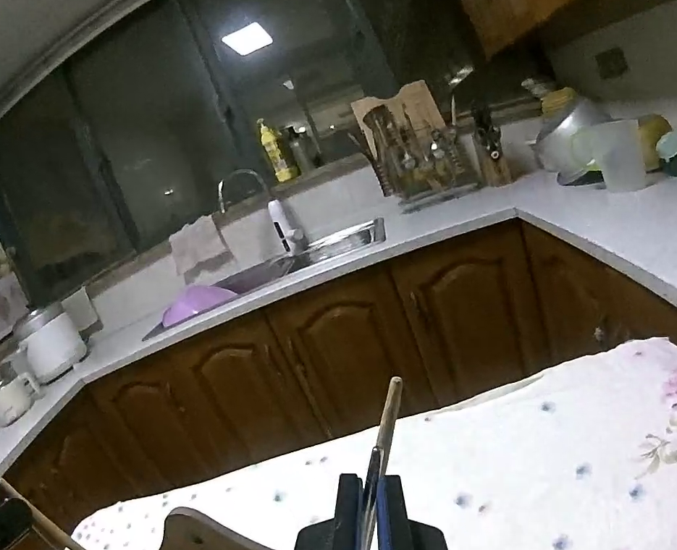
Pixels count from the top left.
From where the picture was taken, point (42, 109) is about 178.3 cm away.
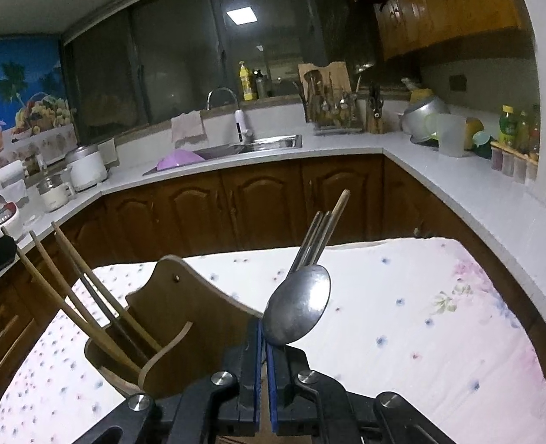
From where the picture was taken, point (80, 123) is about 173.3 cm away.
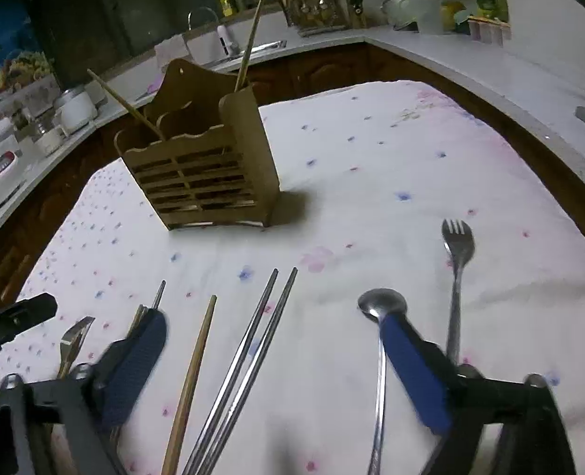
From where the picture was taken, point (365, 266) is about 23.0 cm away.
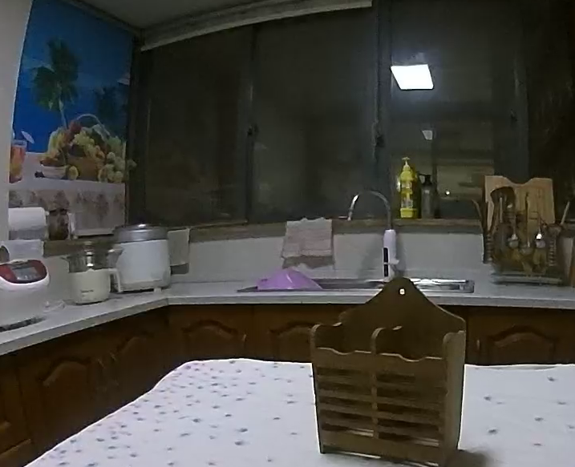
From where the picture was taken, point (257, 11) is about 244.8 cm away.
